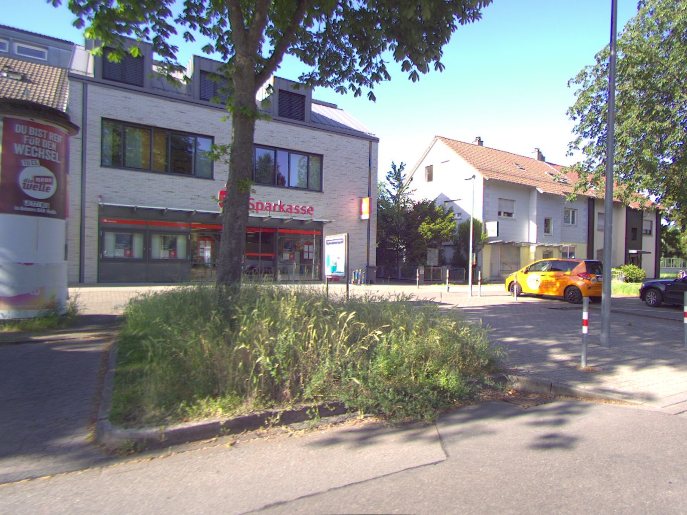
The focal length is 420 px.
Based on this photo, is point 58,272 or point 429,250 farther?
point 429,250

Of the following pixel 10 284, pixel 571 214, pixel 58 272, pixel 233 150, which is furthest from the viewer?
pixel 571 214

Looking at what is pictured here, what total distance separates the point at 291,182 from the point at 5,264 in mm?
14064

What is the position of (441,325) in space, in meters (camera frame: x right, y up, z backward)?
(1.36, -0.90, -5.77)

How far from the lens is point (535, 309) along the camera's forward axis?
1187cm

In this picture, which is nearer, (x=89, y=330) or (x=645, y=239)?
(x=89, y=330)

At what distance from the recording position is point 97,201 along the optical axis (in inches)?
664

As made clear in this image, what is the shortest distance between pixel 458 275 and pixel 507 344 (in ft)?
70.4

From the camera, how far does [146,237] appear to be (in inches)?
699

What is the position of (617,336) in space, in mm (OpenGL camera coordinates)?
(5501, -1531, -8102)

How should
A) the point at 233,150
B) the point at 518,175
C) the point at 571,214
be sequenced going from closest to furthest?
the point at 233,150 → the point at 518,175 → the point at 571,214

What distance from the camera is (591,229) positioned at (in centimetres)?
3320

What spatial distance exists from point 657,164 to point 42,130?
64.9 feet

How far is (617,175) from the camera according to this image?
57.4 feet

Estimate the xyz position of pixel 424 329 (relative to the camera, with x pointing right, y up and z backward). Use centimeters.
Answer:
(104, -89, -537)

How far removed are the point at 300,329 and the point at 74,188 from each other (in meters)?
15.3

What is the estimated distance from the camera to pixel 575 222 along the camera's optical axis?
32.1 meters

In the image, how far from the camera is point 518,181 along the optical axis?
27.9 meters

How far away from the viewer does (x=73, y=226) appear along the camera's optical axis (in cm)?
1655

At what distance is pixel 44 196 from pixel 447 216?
2048cm

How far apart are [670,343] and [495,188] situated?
844 inches

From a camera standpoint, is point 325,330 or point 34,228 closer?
point 325,330

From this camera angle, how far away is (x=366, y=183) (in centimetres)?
2273
